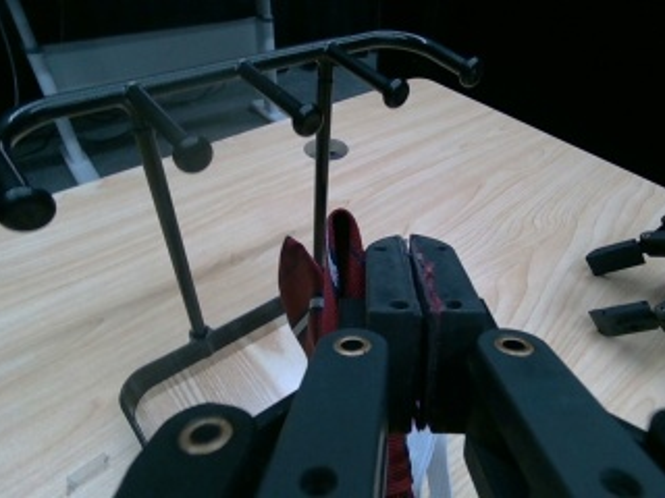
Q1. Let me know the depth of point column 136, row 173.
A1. About 18.1 in.

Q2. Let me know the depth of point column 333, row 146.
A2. About 20.0 in.

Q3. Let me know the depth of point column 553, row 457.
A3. About 1.9 in.

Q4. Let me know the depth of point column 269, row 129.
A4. About 21.0 in.

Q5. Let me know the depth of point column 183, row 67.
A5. About 62.7 in.

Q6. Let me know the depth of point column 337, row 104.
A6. About 23.0 in.

